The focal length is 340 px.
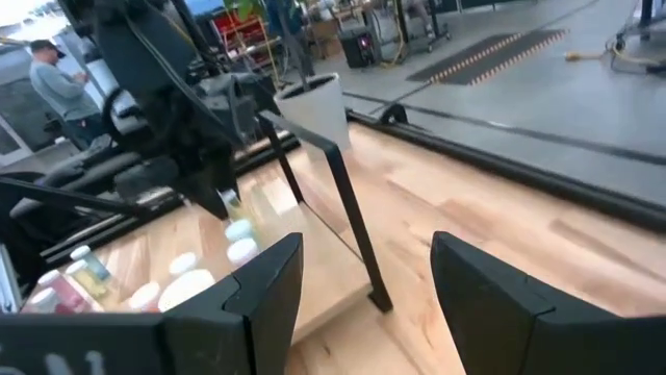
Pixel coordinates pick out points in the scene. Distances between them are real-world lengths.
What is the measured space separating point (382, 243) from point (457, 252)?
0.33m

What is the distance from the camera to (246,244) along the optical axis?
310 millimetres

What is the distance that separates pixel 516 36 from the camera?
4.10 metres

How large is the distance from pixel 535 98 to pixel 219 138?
2.88m

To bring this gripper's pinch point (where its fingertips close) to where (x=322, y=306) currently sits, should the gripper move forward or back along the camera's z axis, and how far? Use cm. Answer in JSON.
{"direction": "forward", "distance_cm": 19.3}

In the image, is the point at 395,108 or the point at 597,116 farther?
the point at 597,116

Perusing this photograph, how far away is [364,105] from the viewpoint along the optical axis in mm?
3907

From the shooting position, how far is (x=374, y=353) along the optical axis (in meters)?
0.29

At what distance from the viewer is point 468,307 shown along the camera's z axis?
80 mm

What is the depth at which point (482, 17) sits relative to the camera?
214.08 inches

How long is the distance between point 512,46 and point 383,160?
4120 mm

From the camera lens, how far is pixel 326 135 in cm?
66.4

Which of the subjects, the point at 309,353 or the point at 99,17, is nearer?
the point at 99,17

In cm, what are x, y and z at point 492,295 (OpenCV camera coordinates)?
(3.3, 2.2, 7.0)

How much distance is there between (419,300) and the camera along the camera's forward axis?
0.32m

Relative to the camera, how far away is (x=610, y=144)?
72.37 inches

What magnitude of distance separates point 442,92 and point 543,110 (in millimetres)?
1141

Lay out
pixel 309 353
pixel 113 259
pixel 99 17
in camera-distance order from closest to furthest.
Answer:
1. pixel 99 17
2. pixel 309 353
3. pixel 113 259

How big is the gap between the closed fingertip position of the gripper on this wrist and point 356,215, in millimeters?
166

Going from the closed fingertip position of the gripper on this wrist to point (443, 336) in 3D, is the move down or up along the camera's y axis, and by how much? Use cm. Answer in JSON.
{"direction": "down", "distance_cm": 10.6}

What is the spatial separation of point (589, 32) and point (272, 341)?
4.49m

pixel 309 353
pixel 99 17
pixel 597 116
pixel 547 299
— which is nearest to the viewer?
pixel 547 299

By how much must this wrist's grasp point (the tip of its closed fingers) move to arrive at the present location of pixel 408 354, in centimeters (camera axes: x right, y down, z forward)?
(5.2, 12.0, 17.3)

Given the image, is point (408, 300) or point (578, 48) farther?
point (578, 48)

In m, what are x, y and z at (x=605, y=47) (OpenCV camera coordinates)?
(2.384, -1.242, 2.956)

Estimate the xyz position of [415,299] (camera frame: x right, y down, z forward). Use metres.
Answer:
(0.078, 0.106, 0.326)

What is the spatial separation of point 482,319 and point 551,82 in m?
3.29
